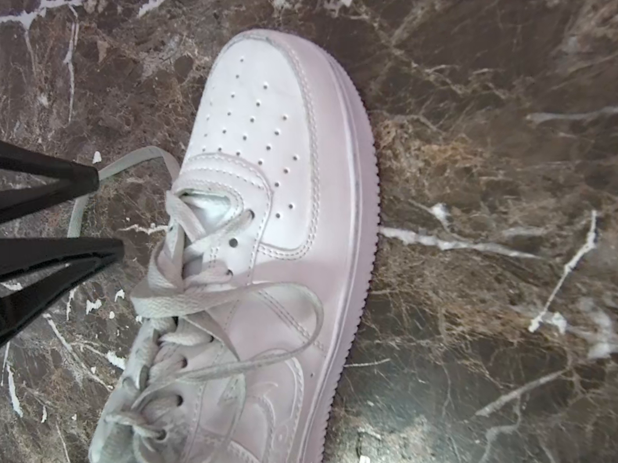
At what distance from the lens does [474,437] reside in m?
0.183

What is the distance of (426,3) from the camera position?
203 millimetres

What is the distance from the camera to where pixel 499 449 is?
0.582ft

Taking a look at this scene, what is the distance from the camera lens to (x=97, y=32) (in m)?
0.318

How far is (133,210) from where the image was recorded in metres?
0.298

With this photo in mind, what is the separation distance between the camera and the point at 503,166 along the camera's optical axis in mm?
183

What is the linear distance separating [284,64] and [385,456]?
193 millimetres

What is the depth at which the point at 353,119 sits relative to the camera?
194 millimetres

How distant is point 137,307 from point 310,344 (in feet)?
0.245

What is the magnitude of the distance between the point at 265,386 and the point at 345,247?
0.227 ft

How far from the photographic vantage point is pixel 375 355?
0.681ft

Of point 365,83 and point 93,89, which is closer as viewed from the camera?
point 365,83

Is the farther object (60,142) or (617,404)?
(60,142)

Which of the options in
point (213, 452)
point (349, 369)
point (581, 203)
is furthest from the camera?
point (349, 369)

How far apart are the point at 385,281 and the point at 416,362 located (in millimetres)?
43

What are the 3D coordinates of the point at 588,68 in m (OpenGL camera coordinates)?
(0.118, 0.063, -0.170)

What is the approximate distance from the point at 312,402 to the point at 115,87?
0.859 ft

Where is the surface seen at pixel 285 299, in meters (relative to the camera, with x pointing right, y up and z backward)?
(-0.010, -0.029, -0.169)

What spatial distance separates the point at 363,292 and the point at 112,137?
0.227 m

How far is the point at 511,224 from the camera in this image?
18.0cm

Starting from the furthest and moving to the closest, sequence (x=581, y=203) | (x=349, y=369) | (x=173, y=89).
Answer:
(x=173, y=89)
(x=349, y=369)
(x=581, y=203)

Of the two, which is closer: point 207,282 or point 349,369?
point 207,282

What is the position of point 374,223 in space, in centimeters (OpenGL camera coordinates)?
(3.4, 0.3, -20.2)
